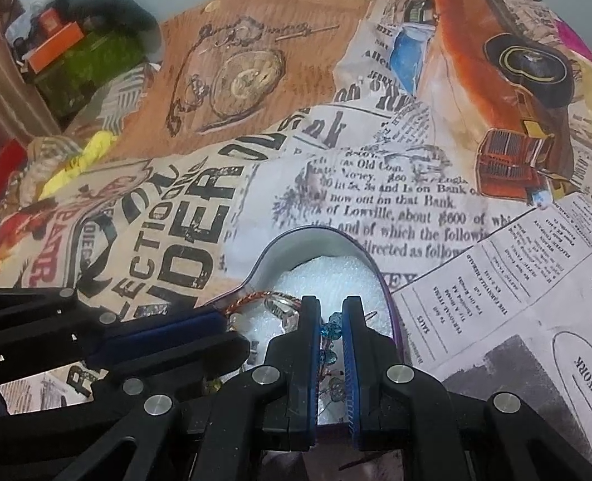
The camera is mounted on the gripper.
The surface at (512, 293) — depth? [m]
0.143 m
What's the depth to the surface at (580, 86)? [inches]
12.3 in
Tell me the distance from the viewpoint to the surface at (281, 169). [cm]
22.7 cm
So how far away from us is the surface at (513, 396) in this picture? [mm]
62 mm
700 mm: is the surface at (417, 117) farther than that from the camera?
no
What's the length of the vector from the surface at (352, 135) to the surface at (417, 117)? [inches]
2.7 in
